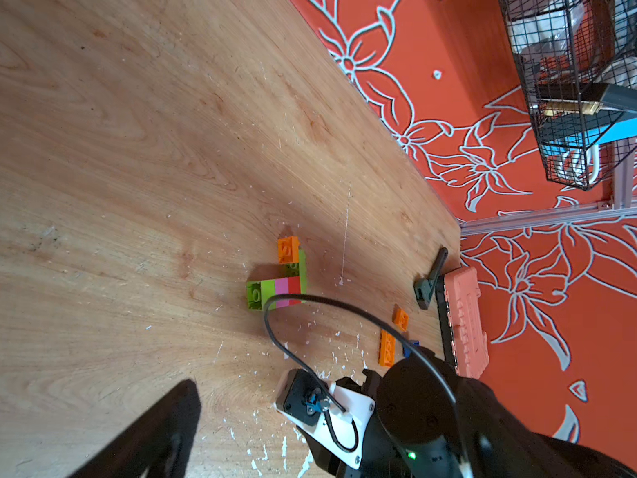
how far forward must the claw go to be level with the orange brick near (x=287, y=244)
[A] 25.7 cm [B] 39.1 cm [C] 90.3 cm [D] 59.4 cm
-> A
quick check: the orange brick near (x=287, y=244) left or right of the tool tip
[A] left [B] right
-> A
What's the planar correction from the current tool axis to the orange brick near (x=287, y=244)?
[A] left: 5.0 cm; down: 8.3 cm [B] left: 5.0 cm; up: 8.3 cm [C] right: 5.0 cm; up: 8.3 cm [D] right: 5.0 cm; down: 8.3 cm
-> A
